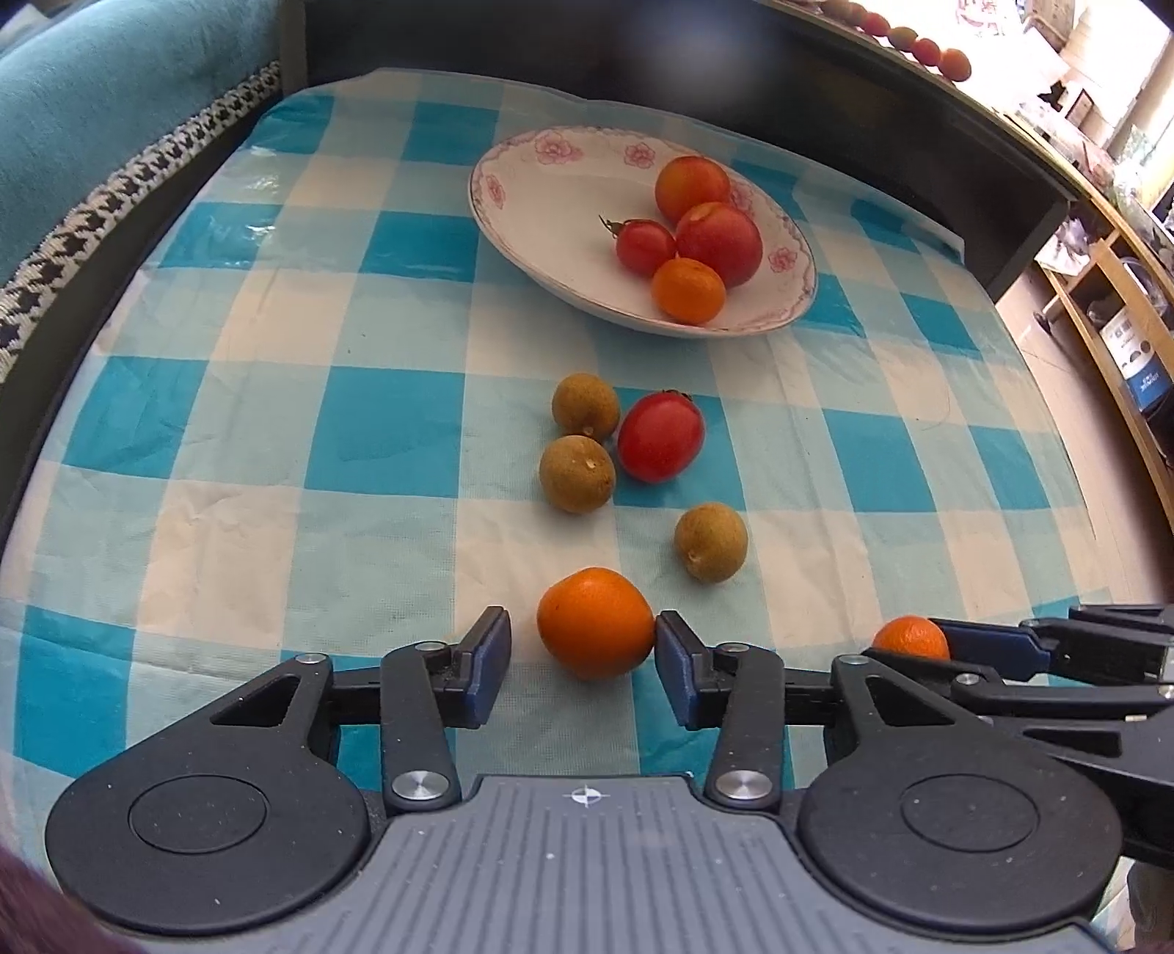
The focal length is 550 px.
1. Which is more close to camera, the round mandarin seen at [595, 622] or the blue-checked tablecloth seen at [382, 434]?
round mandarin
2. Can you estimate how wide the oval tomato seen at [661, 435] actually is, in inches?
1.2
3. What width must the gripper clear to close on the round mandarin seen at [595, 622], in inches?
1.2
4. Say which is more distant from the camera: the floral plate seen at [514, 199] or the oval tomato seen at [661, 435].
floral plate
